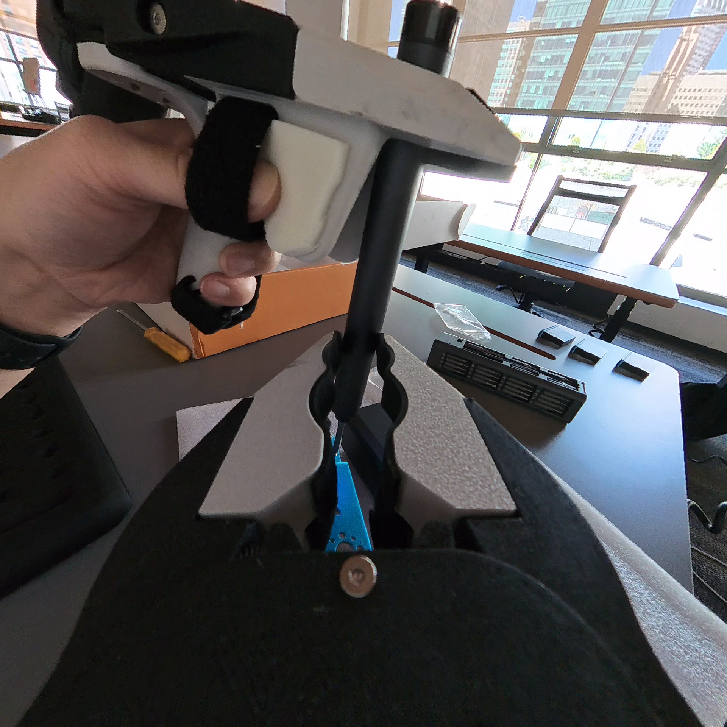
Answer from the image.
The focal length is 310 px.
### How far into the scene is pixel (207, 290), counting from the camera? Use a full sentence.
Measured from the camera, pixel (207, 290) is 13.8cm away.

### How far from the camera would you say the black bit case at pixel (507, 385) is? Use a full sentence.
Looking through the camera, the black bit case at pixel (507, 385) is about 35.1cm away.

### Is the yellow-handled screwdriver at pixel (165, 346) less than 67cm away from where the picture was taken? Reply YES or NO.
YES

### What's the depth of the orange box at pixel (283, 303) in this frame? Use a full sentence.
The depth of the orange box at pixel (283, 303) is 38.3cm.

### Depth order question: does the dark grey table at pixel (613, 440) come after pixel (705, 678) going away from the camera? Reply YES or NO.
YES

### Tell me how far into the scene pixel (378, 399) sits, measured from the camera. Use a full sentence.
Pixel (378, 399) appears at a camera distance of 31.9cm.

